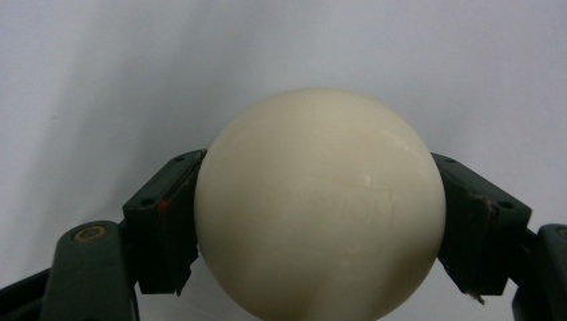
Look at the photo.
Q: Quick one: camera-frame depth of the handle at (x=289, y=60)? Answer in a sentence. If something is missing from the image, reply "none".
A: none
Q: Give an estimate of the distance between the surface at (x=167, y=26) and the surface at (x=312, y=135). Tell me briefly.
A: Around 8.1 cm, point to point.
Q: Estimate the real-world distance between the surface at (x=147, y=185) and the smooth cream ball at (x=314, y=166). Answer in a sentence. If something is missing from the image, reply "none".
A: It's about 4.5 cm.
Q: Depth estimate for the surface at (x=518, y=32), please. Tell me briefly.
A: 10.5 cm, roughly.
